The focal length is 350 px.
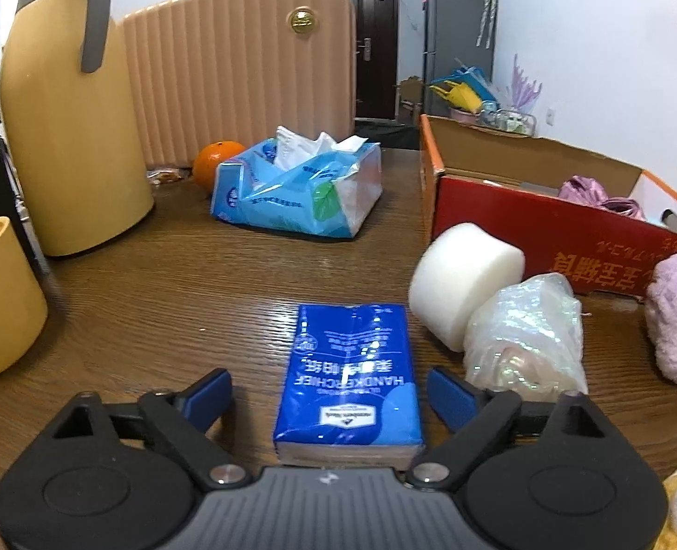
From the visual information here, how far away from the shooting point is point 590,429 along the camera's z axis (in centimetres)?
7.3

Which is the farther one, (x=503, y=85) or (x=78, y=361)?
(x=503, y=85)

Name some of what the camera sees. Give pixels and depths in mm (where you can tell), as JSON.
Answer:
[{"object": "red cardboard box", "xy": [518, 218], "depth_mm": 190}, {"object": "fluffy pink band", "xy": [676, 321]}, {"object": "dark wood-grain table", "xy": [155, 302], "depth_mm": 206}, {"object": "white foam cylinder", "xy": [462, 279], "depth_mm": 142}]

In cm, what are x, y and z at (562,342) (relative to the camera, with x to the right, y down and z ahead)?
(8.2, 2.4, 10.6)

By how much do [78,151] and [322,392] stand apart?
0.887 feet

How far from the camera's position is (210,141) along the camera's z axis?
37.2 centimetres

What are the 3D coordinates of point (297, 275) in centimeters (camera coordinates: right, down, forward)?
(-2.7, 0.0, 23.0)

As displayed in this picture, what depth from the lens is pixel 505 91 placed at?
201.9 centimetres

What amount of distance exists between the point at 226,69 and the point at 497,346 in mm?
370

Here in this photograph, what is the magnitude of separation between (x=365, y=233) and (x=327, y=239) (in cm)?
3.1

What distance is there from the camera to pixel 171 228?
289 millimetres

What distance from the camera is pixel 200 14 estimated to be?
10.97 inches

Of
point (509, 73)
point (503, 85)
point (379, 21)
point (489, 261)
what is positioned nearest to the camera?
point (489, 261)

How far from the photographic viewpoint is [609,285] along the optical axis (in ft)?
0.66

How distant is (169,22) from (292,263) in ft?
1.06

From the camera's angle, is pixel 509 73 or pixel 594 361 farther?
pixel 509 73

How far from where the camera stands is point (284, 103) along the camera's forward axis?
34.2 centimetres

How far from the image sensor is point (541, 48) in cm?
139.0
